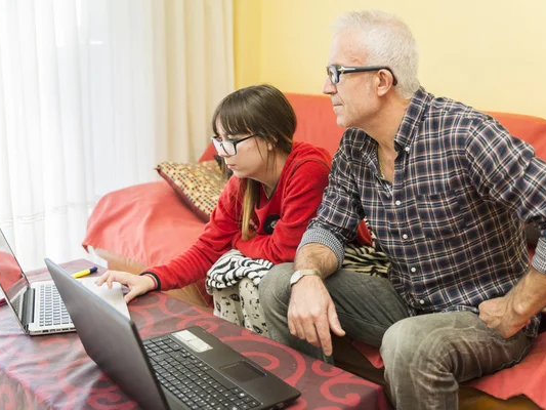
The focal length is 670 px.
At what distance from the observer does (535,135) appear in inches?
78.7

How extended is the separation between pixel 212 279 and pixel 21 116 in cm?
123

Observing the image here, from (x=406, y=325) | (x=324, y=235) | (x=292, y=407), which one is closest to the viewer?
(x=292, y=407)

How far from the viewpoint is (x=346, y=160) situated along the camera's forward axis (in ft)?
5.64

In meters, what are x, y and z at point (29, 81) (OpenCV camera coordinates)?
(-0.96, -0.48, 2.63)

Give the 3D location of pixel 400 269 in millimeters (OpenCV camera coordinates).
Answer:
(310, 156, 1634)

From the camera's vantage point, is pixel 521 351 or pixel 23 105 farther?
pixel 23 105

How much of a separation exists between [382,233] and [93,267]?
32.7 inches

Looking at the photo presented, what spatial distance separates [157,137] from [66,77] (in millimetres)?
480

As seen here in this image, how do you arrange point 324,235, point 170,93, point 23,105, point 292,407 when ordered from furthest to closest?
point 170,93 > point 23,105 > point 324,235 > point 292,407

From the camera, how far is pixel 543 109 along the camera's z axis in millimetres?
2258

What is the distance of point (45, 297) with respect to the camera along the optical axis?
1.68 m

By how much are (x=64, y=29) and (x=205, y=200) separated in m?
0.94

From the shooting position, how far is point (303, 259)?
5.43 feet

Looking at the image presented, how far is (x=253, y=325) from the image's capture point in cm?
184

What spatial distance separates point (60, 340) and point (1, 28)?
155 centimetres

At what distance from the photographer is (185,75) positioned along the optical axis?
10.2ft

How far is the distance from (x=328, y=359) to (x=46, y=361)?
2.13ft

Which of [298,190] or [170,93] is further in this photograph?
[170,93]

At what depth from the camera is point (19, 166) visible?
2652 millimetres

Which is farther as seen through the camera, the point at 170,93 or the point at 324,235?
the point at 170,93

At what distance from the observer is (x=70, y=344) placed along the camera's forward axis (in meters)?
1.45

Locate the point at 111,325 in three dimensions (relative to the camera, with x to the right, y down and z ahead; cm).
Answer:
(-25, 19, 105)
